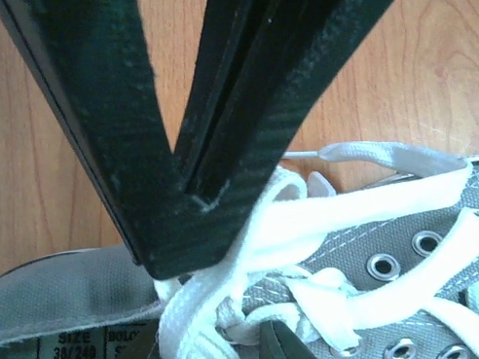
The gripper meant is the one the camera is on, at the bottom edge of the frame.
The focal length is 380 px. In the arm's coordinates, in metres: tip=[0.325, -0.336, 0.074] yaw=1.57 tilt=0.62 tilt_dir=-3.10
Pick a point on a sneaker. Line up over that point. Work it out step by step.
Sneaker: pixel (410, 300)
Going straight down, the gripper lands at: (218, 344)
Gap right in the picture ≈ 0.049 m
Gap up in the picture ≈ 0.010 m
Picture right, in the arm's axes = (cos(yaw), sin(yaw)) = (cos(1.57), sin(1.57)) = (0.001, 1.000)
Picture up, in the arm's axes = (-sin(yaw), cos(yaw)) = (-1.000, 0.001)
Move = gap right × picture right + gap up × picture up = 0.049 × (0.001, 1.000) + 0.010 × (-1.000, 0.001) = (-0.010, 0.049) m
Target = tip + move = (0.325, -0.336) + (-0.010, 0.049) = (0.315, -0.287) m
Distance to move = √((-0.010)² + 0.049²) = 0.050 m
Lined up before moving (within 0.02 m)? 0.050 ≥ 0.02, so no
